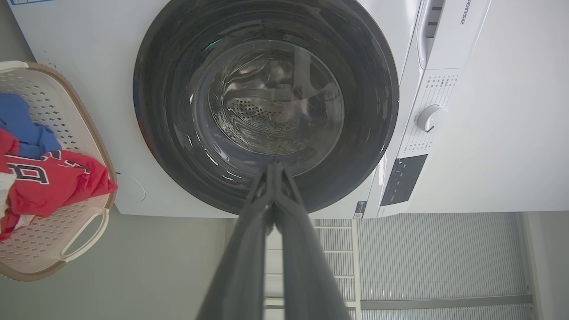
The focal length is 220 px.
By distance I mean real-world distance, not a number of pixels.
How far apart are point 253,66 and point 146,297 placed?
918mm

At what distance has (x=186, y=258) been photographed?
3.637ft

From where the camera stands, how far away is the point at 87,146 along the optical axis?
16.90 inches

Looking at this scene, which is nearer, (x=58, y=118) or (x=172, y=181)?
(x=58, y=118)

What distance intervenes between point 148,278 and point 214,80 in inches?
31.98

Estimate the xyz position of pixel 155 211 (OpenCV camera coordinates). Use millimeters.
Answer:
(-369, 167, 630)

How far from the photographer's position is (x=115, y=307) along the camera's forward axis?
2.116 ft

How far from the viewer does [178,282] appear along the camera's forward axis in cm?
103.1

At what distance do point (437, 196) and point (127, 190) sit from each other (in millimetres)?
870

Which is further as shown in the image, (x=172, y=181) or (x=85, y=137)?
(x=172, y=181)

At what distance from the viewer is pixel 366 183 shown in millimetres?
544

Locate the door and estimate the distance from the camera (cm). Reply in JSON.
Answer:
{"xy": [169, 146], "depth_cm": 45.1}

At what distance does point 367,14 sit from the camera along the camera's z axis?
33.4 cm

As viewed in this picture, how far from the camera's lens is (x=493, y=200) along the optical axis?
0.642 m

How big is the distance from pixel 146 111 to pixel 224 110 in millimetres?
153

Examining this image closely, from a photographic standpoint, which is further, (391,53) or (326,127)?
(326,127)

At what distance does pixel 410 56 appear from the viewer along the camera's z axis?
0.391m

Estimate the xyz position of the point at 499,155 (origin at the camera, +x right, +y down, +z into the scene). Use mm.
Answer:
(558, 3, 543)
